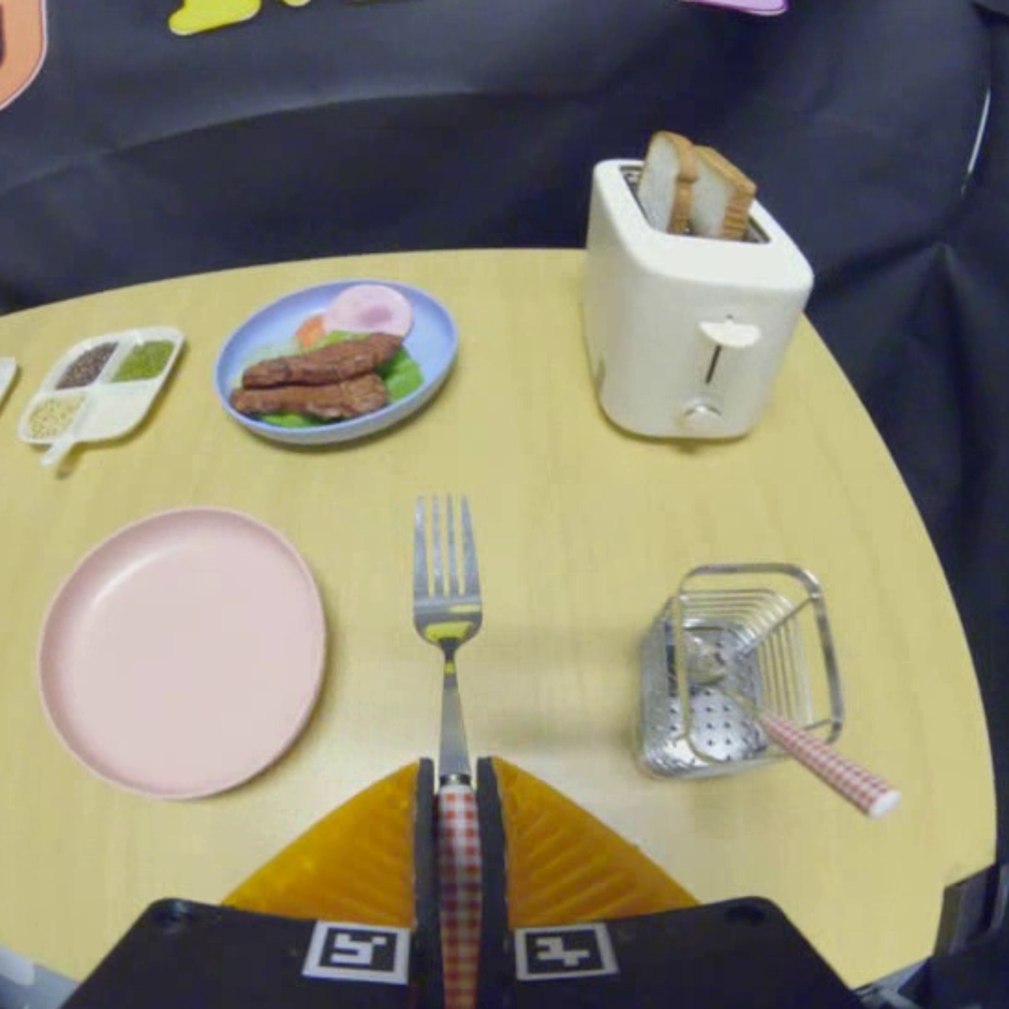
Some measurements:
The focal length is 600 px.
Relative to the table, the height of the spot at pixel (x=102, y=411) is 2.4 centimetres.
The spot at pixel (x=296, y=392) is 3.6 centimetres above the table.
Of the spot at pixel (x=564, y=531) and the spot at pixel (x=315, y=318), the spot at pixel (x=315, y=318) is higher.
